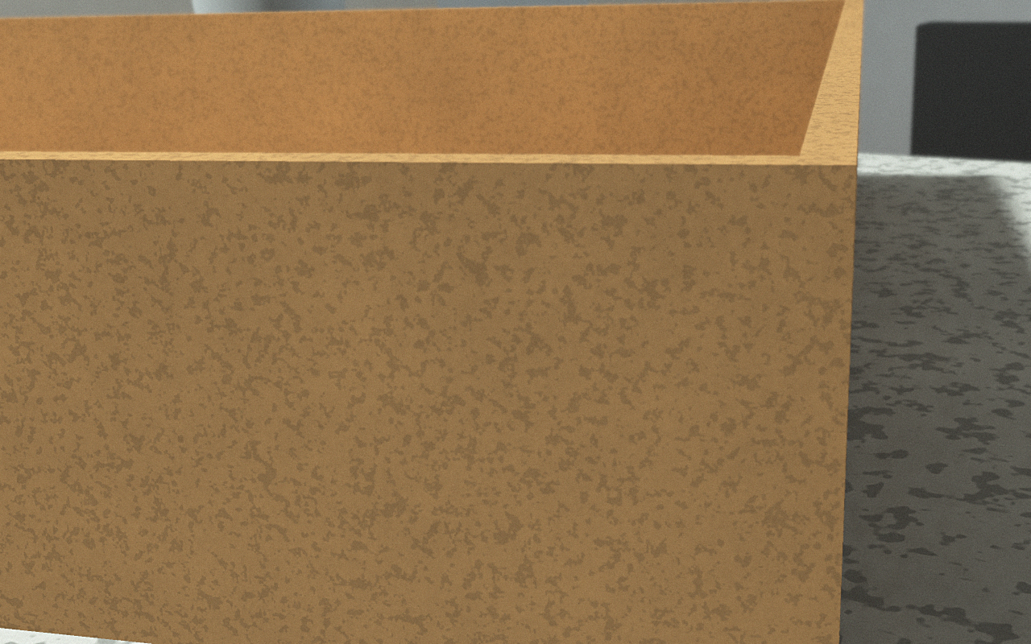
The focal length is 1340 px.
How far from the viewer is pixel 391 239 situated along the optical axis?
0.179 m

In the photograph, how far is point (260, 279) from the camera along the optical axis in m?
0.185

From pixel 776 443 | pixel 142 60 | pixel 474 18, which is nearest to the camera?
pixel 776 443

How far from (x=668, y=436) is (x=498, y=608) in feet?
0.120

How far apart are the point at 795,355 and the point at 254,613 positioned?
9.0 cm

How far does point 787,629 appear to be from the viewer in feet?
0.591

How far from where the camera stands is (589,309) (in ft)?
0.573

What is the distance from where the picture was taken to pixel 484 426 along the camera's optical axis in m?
0.183

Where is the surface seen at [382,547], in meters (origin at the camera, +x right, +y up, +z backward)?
(-0.019, -0.032, -0.192)

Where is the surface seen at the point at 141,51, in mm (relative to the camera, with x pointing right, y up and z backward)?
(-169, 122, -608)

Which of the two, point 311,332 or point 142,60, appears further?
point 142,60

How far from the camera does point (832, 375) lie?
0.555ft

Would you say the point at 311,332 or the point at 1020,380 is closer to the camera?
the point at 311,332

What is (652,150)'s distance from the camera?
22.19 inches

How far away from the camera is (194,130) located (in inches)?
24.11

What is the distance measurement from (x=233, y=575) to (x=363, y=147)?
0.412 meters

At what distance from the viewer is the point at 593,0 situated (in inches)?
150.13

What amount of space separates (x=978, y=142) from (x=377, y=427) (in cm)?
210.8

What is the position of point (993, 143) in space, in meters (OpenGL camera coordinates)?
(0.755, 0.282, -2.120)

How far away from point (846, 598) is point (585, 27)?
1.253ft

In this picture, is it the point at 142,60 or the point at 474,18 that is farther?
the point at 142,60

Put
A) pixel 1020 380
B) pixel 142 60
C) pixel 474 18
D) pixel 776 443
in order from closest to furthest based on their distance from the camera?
pixel 776 443
pixel 1020 380
pixel 474 18
pixel 142 60

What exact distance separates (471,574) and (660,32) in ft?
1.302
